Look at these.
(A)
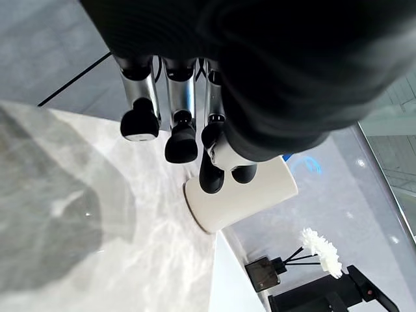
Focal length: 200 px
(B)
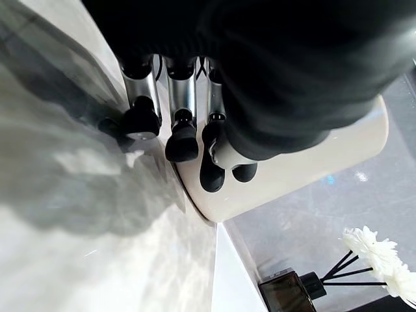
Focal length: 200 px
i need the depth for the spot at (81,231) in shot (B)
~53 mm

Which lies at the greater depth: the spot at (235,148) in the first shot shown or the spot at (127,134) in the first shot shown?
The spot at (127,134) in the first shot shown

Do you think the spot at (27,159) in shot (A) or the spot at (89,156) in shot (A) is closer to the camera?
The spot at (27,159) in shot (A)

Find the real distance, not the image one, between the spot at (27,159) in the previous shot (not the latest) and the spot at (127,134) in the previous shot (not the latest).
~46 mm

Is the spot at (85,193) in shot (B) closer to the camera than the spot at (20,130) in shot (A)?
Yes

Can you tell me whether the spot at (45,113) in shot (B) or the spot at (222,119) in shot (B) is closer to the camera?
The spot at (45,113) in shot (B)

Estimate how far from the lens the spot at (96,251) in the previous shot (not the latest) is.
~105 mm

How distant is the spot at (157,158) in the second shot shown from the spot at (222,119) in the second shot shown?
~51 mm

